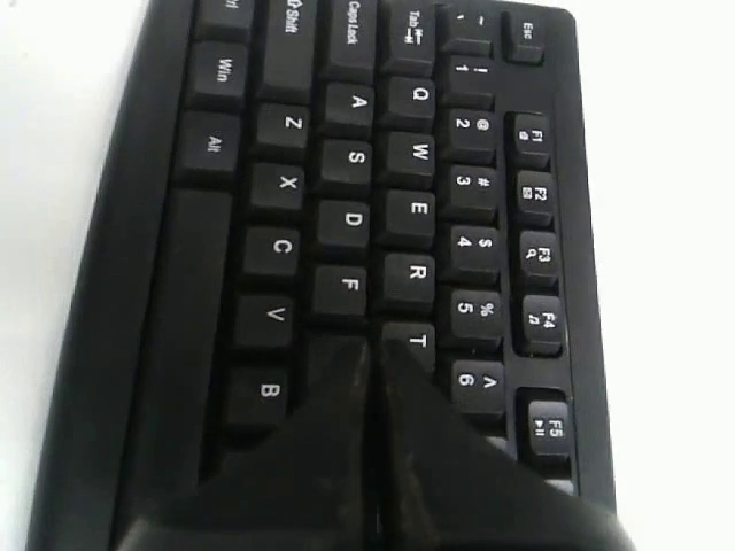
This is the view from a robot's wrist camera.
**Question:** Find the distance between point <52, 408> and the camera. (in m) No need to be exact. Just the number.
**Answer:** 0.14

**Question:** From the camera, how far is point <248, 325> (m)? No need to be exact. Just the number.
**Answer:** 0.15

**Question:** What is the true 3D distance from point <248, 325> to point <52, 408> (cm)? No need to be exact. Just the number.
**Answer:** 5

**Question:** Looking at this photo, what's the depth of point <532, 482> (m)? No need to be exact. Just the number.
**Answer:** 0.07

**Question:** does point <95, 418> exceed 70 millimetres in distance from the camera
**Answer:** Yes

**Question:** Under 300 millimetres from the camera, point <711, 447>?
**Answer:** Yes

